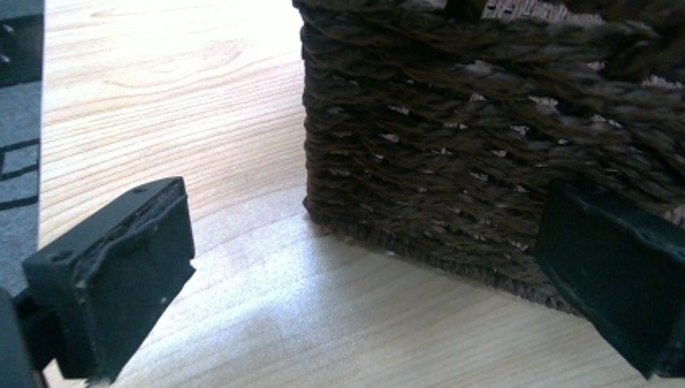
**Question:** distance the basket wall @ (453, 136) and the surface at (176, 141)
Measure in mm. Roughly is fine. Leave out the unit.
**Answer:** 142

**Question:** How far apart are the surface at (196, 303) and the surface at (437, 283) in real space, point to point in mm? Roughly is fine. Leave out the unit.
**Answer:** 100

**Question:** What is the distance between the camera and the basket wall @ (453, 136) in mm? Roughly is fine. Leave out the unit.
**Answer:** 93

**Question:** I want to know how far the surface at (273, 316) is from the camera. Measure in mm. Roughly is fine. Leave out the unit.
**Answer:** 141

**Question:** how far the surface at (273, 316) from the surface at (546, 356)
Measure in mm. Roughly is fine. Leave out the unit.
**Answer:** 109

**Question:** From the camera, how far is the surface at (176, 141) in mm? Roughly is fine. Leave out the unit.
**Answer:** 178

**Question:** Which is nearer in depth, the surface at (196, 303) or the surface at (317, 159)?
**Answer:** surface at (317, 159)

